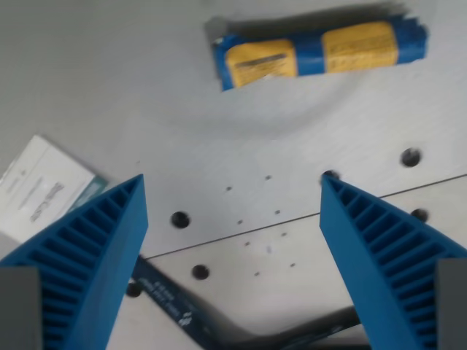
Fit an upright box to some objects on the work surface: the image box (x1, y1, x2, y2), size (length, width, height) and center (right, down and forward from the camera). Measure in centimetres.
1. blue and yellow package: [214, 17, 428, 90]; [15.0, 3.6, 3.3]; [6.2, -9.5, 33.3] cm

